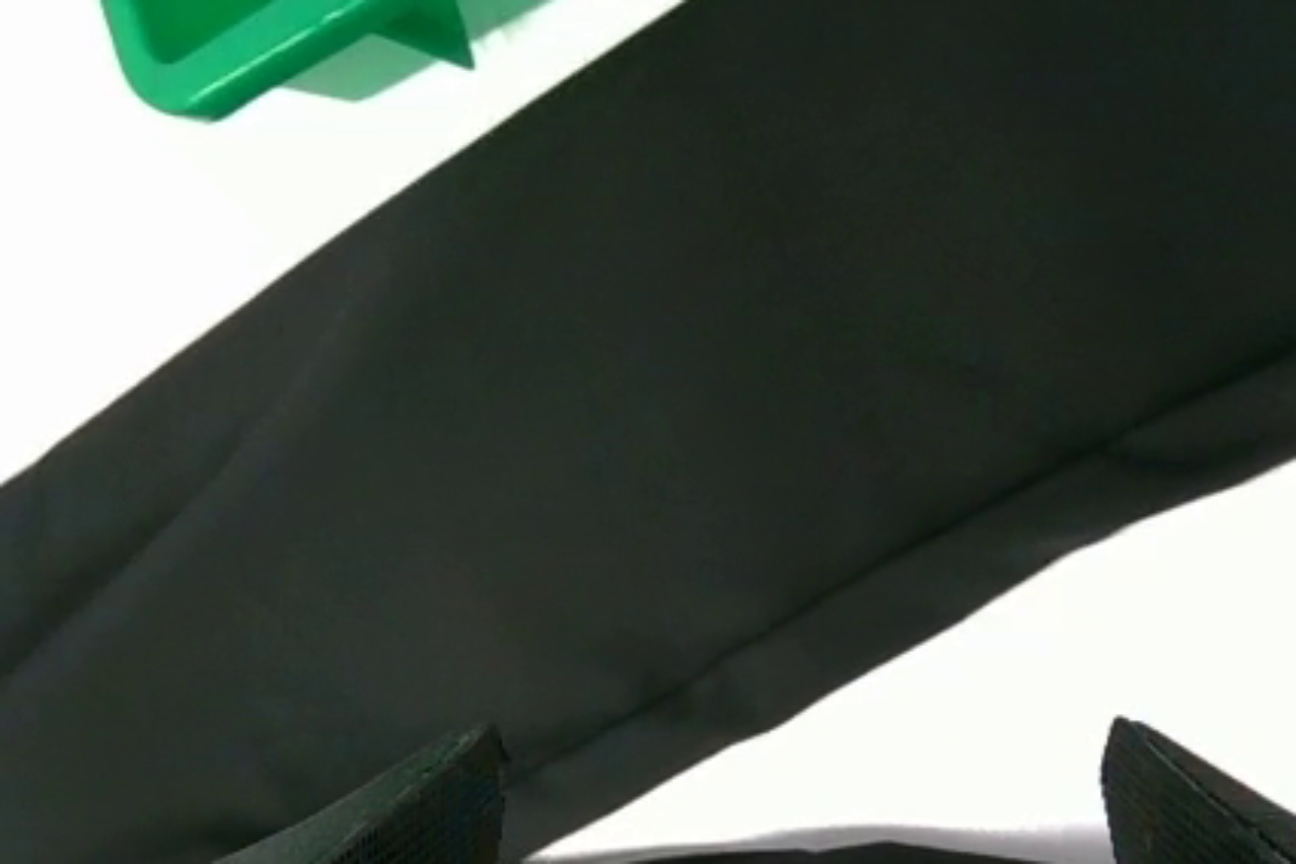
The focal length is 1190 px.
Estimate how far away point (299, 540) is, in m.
0.350
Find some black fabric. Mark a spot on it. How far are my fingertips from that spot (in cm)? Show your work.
Where the fingertips would meet: pixel (797, 753), depth ≈ 14.9 cm
Black fabric: pixel (1072, 181), depth ≈ 25.8 cm
Ahead = object depth - fingertip depth = 25.8 - 14.9 = 10.9 cm
Right of the fingertips ≈ 5.8 cm
Down from the fingertips ≈ -10.9 cm
Total distance = √(ahead² + right² + down²) = √(10.9² + 5.8² + (-10.9)²) = 16.5 cm
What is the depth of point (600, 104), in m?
0.300
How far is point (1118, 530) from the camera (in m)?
0.267
